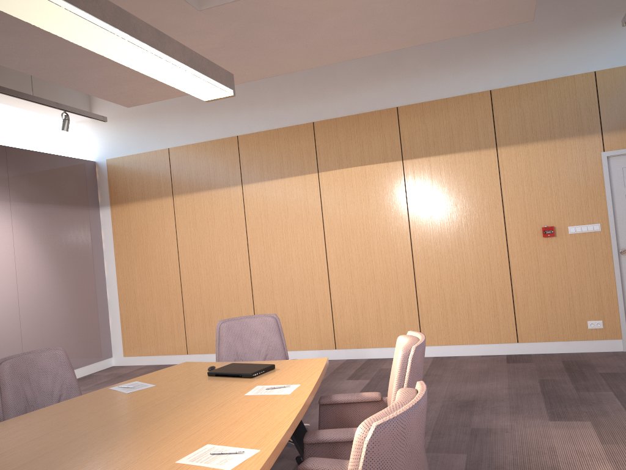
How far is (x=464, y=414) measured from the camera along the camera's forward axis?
4.30 meters

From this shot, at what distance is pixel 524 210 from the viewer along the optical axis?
613cm

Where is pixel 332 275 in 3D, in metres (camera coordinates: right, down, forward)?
(0.25, 0.51, 6.87)

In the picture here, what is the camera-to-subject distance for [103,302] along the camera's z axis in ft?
26.0

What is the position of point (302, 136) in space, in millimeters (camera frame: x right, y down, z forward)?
(-138, -1274, 6997)

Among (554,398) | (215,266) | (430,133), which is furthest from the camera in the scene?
(215,266)

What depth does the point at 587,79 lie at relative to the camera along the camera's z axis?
233 inches

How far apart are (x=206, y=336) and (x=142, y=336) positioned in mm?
1053

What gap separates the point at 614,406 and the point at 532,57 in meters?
3.84

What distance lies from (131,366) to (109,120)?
11.8 feet

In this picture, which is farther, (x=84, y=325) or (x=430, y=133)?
(x=84, y=325)

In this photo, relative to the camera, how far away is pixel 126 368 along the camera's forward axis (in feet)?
25.2

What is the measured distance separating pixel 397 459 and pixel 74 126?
26.5ft

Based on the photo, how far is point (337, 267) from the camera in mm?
6851

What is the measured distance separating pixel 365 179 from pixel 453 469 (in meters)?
4.03

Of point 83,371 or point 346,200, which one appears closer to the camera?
point 346,200

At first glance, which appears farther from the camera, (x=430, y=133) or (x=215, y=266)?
(x=215, y=266)

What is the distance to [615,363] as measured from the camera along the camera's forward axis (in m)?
5.35

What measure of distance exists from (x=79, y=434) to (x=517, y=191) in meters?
5.28

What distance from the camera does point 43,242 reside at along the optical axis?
23.0ft

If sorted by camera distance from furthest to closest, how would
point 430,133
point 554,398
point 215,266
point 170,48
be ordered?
point 215,266
point 430,133
point 554,398
point 170,48

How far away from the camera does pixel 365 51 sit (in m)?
4.77

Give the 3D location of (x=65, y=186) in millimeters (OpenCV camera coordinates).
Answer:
(-3407, -660, 7451)
